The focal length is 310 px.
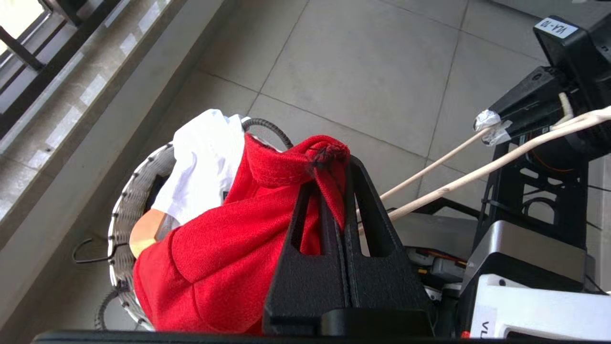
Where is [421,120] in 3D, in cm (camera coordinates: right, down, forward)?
(40.2, -19.1, 107.2)

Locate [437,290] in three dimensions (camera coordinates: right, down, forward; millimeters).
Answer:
(290, 254, 677)

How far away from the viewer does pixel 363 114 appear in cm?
105.5

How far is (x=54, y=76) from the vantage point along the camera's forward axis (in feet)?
2.141

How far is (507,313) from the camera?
0.381m

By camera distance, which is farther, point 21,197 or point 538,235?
point 21,197

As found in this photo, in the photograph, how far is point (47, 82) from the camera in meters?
0.642

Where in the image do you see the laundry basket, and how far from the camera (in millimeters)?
(125, 215), 563 millimeters

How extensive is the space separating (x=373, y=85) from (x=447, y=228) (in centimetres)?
60.9

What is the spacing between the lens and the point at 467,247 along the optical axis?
666 millimetres

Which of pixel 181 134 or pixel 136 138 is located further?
pixel 136 138

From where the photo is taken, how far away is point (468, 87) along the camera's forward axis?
1.140m

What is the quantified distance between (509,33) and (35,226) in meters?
1.682

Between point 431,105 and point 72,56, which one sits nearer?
point 72,56

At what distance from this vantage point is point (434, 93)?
3.658 feet

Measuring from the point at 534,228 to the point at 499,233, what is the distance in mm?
67

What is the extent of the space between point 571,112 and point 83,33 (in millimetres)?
877

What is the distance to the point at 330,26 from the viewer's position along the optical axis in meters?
1.179
